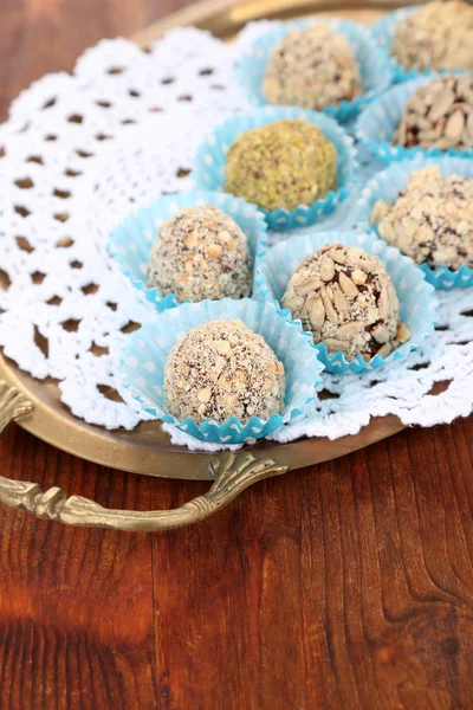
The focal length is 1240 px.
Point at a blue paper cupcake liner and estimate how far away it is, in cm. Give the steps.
Pixel: (201, 312)
Opposite edges: (123, 360), (322, 369)
Span in pixels = sqrt((322 - 123)^2 + (369 - 360)^2) = 199 px
Real span ≈ 5.4 cm
Distance = focal length * real span / span in pixels = 1240 * 5.4 / 199 = 33.6 cm
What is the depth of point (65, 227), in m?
0.393
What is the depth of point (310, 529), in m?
0.312
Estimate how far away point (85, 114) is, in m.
0.432
